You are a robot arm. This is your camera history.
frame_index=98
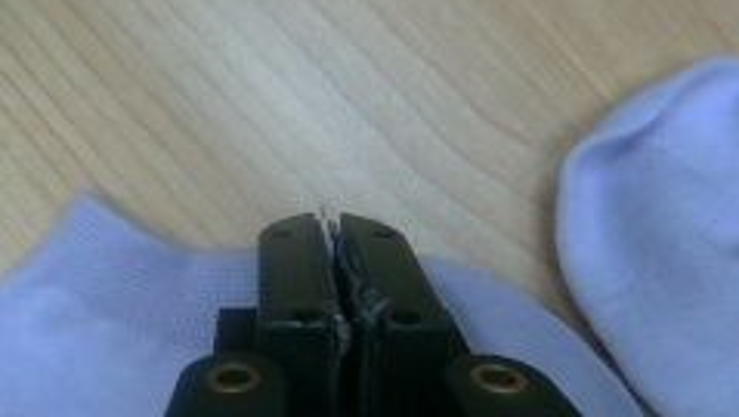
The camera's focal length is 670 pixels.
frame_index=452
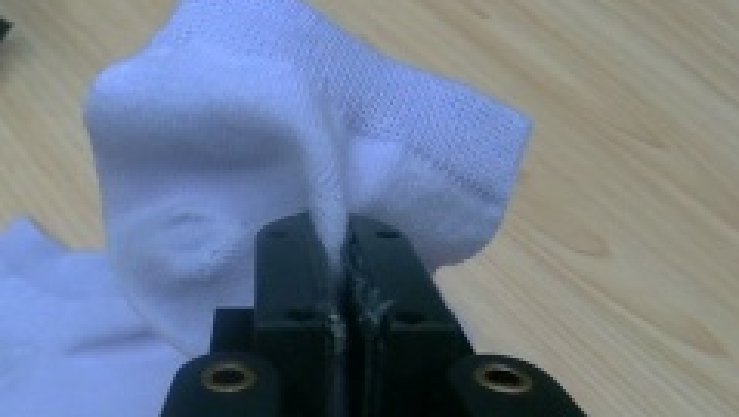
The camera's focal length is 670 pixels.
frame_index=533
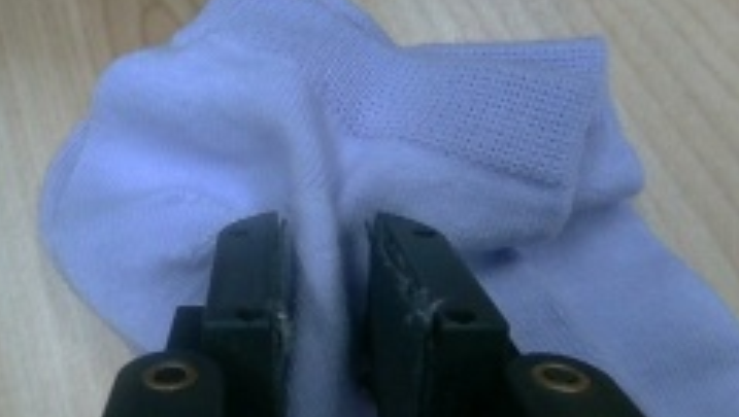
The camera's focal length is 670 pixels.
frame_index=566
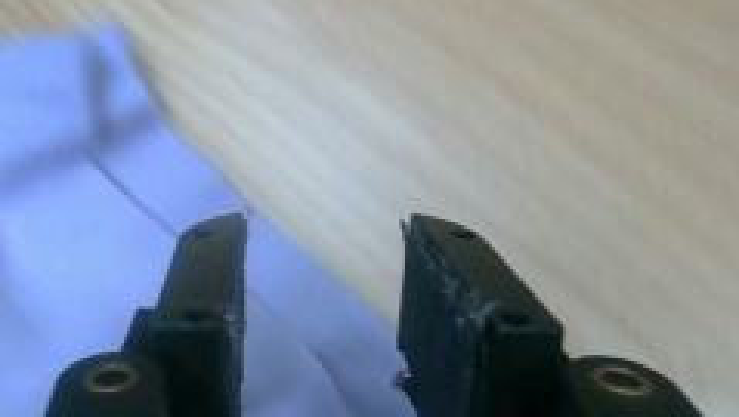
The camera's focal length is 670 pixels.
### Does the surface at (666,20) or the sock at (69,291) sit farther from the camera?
surface at (666,20)

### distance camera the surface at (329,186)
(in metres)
0.170

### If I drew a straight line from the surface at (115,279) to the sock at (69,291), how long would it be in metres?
0.011

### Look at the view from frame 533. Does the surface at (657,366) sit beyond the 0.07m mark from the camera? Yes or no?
Yes

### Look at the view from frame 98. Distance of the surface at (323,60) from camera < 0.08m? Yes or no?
No

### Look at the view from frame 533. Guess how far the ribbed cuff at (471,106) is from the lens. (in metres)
0.102

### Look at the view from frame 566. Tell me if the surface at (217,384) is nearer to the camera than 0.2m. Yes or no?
Yes

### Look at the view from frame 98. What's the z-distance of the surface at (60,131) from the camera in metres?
0.128

